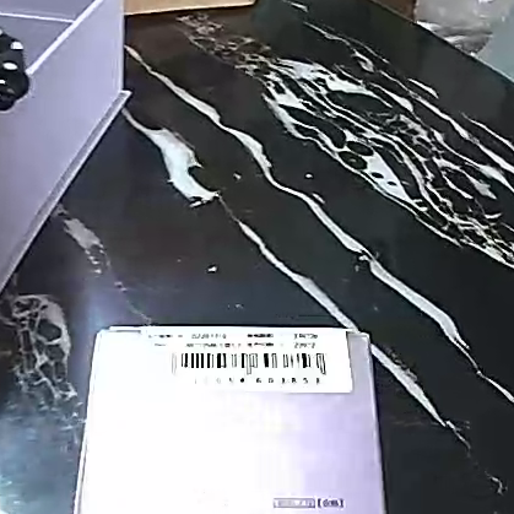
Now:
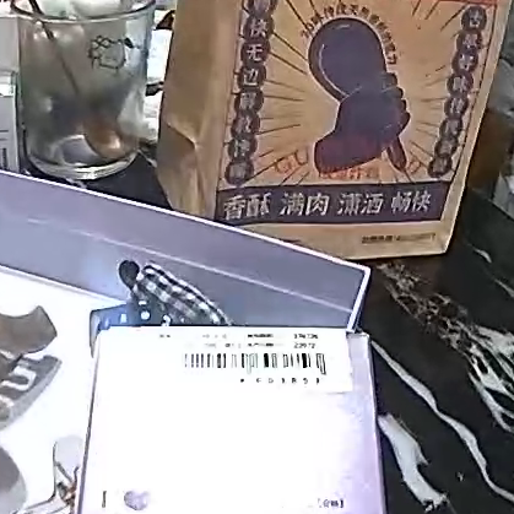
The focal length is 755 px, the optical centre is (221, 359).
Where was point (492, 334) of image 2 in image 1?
[295, 64]
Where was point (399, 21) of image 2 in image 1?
out of view
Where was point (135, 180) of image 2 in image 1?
out of view
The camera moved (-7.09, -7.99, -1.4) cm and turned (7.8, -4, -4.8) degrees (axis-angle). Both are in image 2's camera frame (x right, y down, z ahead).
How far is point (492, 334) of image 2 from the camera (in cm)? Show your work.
Same point in image 1: (295, 64)
Lens distortion: too large to triangulate
Depth by eye ~ 38.3 cm
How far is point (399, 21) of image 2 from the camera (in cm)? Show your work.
Same point in image 1: out of view, so can't triangulate
Depth by eye ~ 32.7 cm
